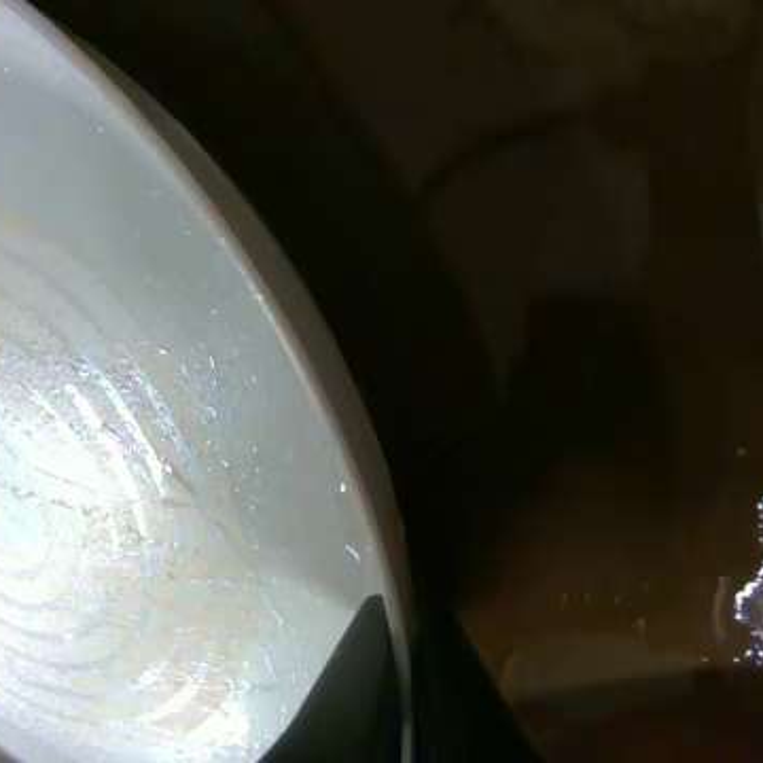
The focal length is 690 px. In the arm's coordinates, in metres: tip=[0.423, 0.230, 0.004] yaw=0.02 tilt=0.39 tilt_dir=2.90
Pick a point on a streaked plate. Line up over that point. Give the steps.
Streaked plate: pixel (51, 424)
Spot straight below the gripper: (423, 598)
Error right in the image ≈ -0.066 m
Error up in the image ≈ 0.018 m
Image right, in the arm's axes = (cos(yaw), sin(yaw)) = (cos(0.02), sin(0.02)) = (1.000, 0.020)
Image up, in the arm's axes = (-sin(yaw), cos(yaw)) = (-0.020, 1.000)
Move = error right × image right + error up × image up = -0.066 × (1.000, 0.020) + 0.018 × (-0.020, 1.000) = (-0.066, 0.017) m
New position = tip + move = (0.423, 0.230) + (-0.066, 0.017) = (0.357, 0.247) m
Distance to move = √((-0.066)² + 0.017²) = 0.068 m
Lined up before the move (within 0.02 m)? 0.068 ≥ 0.02, so no
